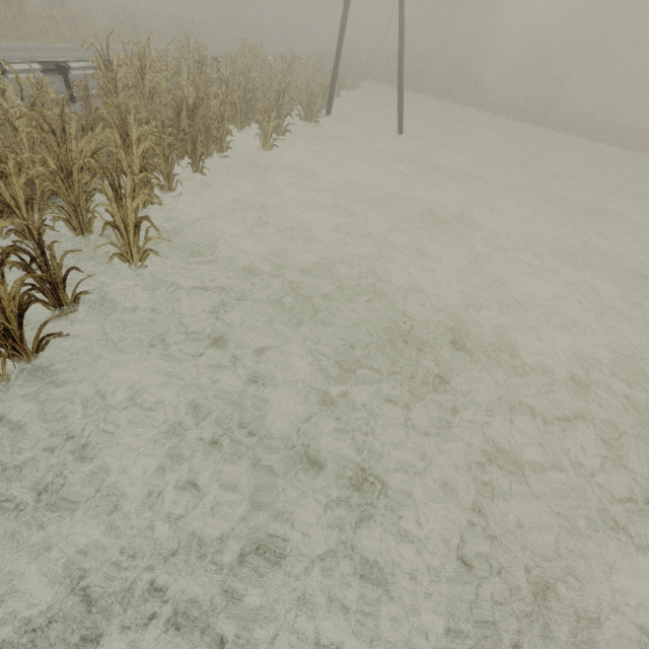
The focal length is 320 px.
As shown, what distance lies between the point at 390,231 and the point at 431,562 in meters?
6.95

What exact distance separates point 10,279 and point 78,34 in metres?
25.7

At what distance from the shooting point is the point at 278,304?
523 cm

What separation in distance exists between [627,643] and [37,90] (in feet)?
39.4

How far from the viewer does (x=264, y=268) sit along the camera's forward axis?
5918mm

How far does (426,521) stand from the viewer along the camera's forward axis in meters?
3.21

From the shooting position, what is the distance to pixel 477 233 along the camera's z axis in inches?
361

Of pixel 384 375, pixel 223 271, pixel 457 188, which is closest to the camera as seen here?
pixel 384 375

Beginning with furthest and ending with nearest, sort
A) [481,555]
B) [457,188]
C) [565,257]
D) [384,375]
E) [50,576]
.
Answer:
[457,188] > [565,257] > [384,375] > [481,555] > [50,576]

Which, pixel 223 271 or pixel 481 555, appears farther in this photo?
pixel 223 271

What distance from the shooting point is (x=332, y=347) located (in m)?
4.75

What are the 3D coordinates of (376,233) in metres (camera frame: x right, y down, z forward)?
(1.28, -2.22, 7.95)

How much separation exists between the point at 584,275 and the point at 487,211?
3.70 metres

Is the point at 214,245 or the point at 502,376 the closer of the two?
the point at 502,376

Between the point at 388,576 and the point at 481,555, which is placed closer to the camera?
the point at 388,576

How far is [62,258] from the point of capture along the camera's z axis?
11.9 feet

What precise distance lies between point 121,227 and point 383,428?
4386mm

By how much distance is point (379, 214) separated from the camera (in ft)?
29.2

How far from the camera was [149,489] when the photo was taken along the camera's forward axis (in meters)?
2.95

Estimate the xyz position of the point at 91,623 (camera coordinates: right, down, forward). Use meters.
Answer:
(-1.63, 2.09, 2.28)
